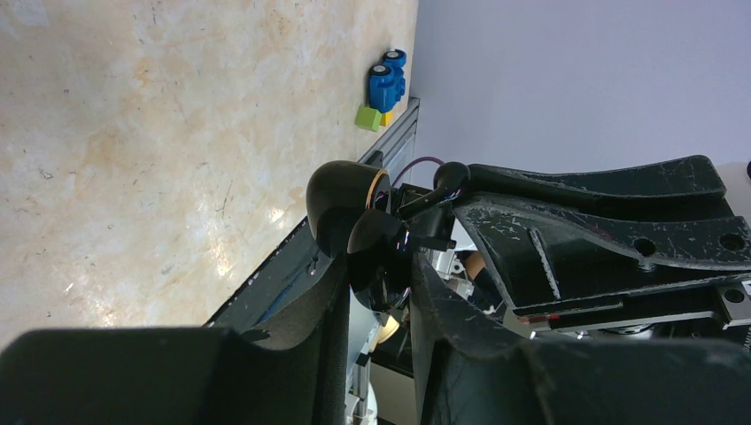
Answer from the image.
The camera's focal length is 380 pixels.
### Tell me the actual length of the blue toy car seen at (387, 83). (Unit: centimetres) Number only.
8.6

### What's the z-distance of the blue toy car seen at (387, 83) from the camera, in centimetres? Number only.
50.4

